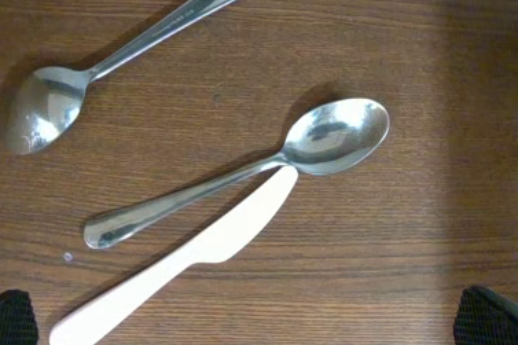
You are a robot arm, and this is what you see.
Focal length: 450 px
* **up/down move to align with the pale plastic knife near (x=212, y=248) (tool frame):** 0.097m down.
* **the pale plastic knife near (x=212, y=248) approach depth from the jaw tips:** 0.147m.
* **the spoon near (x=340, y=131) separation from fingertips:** 0.198m.
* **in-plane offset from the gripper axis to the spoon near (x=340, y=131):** 0.057m to the right, then 0.037m down.
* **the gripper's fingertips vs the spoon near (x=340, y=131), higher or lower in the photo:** Lower.
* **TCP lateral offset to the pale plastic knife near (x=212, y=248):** 0.022m to the left.
